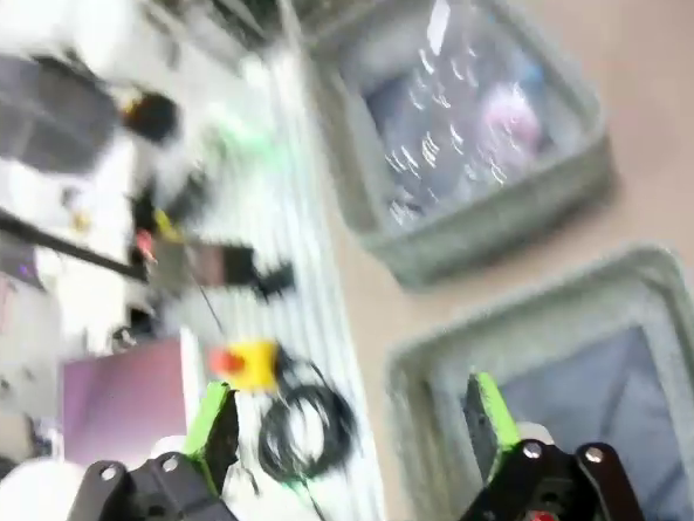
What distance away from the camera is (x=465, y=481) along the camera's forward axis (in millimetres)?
302

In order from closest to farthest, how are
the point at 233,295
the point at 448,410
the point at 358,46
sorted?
the point at 448,410 → the point at 358,46 → the point at 233,295

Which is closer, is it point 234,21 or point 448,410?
point 448,410

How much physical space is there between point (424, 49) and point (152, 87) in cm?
52.0

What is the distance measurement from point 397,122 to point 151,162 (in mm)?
984

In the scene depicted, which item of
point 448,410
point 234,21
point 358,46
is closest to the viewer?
point 448,410

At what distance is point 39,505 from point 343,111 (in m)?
0.500

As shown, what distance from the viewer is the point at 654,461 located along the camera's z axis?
226mm

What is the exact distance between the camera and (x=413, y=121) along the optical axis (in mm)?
380

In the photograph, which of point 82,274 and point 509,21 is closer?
point 509,21

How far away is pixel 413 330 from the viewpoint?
38.7 centimetres

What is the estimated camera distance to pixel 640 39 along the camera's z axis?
1.063ft

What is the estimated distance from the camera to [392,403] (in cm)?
28.8

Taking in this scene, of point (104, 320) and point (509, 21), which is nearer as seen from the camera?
point (509, 21)

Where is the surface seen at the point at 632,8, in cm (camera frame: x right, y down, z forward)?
(31.8, -28.2, 33.3)

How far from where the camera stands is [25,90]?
252.5 cm

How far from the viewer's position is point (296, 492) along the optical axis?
51.0 cm

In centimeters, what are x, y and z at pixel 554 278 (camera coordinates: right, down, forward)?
(12.9, 1.0, 24.3)

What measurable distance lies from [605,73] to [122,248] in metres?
0.926

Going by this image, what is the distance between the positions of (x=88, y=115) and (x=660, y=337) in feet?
12.871

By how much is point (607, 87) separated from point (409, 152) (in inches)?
8.56

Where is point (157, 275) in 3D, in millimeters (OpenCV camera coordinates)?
(-283, 21, 589)

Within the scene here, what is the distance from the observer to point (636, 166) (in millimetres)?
308
